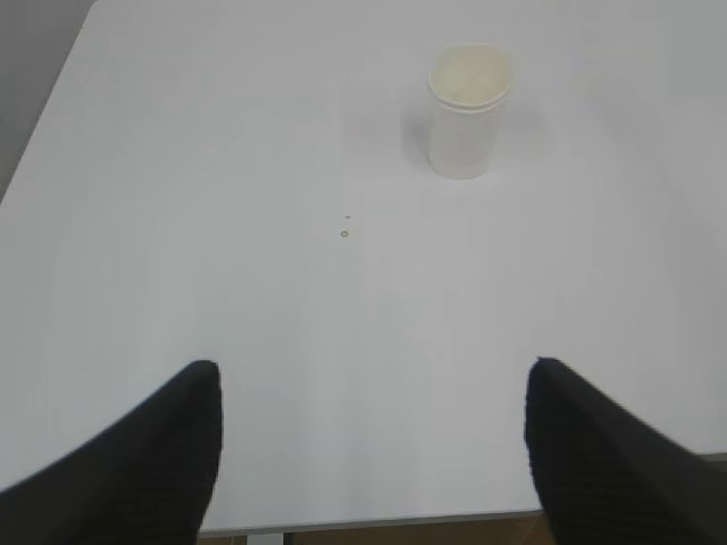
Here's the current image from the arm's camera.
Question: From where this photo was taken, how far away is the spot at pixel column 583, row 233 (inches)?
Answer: Approximately 17.3 in.

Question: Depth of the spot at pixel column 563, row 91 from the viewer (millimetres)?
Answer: Approximately 544 mm.

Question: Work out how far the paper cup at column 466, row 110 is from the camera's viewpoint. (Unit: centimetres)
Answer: Approximately 40.9 cm.

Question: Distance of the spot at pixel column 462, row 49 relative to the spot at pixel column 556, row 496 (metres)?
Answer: Approximately 0.408 m.

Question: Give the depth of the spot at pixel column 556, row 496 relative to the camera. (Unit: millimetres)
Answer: Approximately 97 mm.

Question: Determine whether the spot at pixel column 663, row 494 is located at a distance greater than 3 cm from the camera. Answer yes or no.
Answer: Yes.

